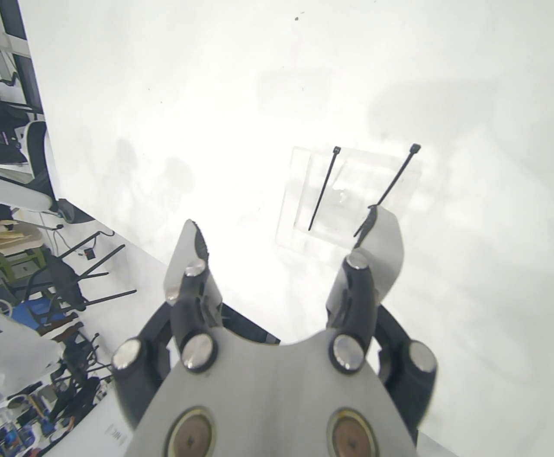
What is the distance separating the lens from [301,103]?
0.594 ft

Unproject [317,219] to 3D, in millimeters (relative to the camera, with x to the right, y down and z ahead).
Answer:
(40, 0, 206)

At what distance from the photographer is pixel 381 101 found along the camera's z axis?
0.154 meters

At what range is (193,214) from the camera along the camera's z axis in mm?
294

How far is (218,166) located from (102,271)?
308.1cm

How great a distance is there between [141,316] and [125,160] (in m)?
2.707

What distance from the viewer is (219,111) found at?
0.224m

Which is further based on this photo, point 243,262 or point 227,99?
point 243,262

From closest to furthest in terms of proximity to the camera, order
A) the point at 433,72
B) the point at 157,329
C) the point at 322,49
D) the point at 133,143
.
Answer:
the point at 157,329
the point at 433,72
the point at 322,49
the point at 133,143

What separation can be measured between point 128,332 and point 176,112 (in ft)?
11.413

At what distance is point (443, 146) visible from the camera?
0.145 m

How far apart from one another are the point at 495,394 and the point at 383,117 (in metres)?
0.264

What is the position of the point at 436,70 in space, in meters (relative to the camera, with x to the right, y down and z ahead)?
(0.109, -0.104, 0.135)

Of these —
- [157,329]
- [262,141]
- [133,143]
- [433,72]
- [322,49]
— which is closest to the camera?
[157,329]

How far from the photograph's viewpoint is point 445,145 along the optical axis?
0.144m

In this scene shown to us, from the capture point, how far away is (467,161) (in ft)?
0.463

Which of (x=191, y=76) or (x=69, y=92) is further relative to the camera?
(x=69, y=92)

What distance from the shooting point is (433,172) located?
5.97 inches

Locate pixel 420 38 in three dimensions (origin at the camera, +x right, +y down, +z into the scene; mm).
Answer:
(97, -125, 134)

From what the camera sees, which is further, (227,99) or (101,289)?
(101,289)

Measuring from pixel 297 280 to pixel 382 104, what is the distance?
0.636ft

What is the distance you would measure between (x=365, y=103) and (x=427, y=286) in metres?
0.168

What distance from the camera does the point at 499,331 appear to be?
160mm
